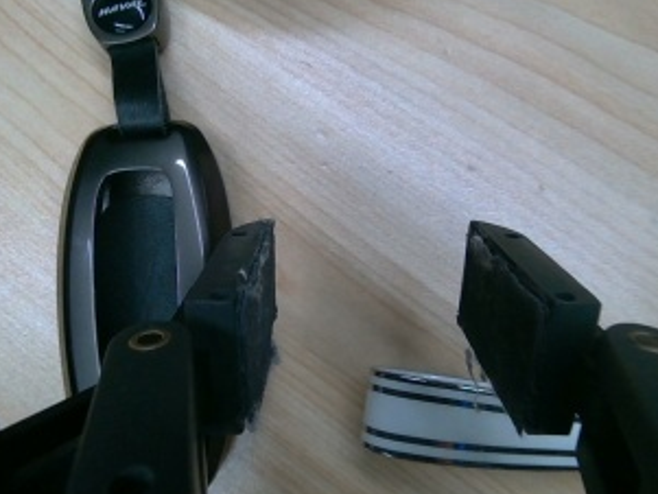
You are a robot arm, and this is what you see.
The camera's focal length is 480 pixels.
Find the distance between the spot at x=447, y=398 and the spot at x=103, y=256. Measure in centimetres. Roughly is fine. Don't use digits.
eight centimetres
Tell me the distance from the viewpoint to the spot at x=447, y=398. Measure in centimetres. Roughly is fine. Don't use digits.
ten centimetres
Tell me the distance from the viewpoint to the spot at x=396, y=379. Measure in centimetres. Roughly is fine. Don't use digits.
ten centimetres
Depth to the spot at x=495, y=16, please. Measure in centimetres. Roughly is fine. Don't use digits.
fourteen centimetres
